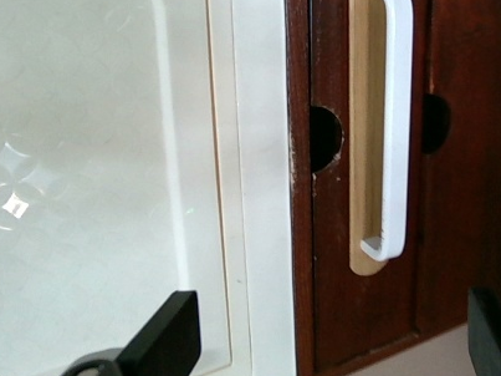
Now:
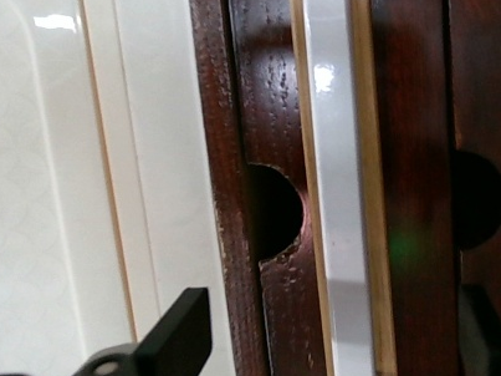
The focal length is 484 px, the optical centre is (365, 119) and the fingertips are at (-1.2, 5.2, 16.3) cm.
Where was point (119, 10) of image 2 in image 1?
out of view
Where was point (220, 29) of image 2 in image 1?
[305, 12]
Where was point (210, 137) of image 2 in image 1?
[292, 88]
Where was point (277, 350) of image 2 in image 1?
[319, 231]
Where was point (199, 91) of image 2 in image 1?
[286, 56]
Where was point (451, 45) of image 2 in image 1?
[432, 31]
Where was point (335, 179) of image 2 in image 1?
[400, 112]
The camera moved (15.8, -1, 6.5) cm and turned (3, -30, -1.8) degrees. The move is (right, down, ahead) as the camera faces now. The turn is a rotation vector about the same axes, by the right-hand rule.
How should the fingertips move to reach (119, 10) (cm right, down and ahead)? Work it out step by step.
In image 1: out of view, so can't triangulate
Estimated depth: about 18.0 cm
Right of the camera = (x - centre x) * depth / focal length = (119 - 365) * 18.0 / 484 = -9.1 cm
Down from the camera = (y - centre y) * depth / focal length = (10 - 119) * 18.0 / 484 = -4.1 cm
From the fingertips = (right, down, depth) - fingertips = (-9.1, -4.1, 18.0) - (-1.2, 5.2, 16.3) = (-7.9, -9.3, 1.7) cm
Between the fingers? no
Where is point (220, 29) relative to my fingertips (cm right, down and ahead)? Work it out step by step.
In image 1: (305, 12)
Lens distortion: small
Without the rotation = (305, 12) rotated by (-3, 30, 1.8) degrees = (572, 34)
Disparity in x = 572 - 220 = 352 px
Pixels from centre = 572 - 365 = 207 px
Depth = (focal length * move right - pixels from centre * move ahead) / disparity = (484 * 15.8 - 207 * 6.5) / 352 = (7647.2 - 1345.5) / 352 = 6301.7 / 352 = 17.9 cm
Right of the camera = (x - centre x) * depth / focal length = (220 - 365) * 17.9 / 484 = -5.4 cm
Down from the camera = (y - centre y) * depth / focal length = (29 - 119) * 17.9 / 484 = -3.3 cm
From the fingertips = (right, down, depth) - fingertips = (-5.4, -3.3, 17.9) - (-1.2, 5.2, 16.3) = (-4.2, -8.5, 1.6) cm
Between the fingers? no
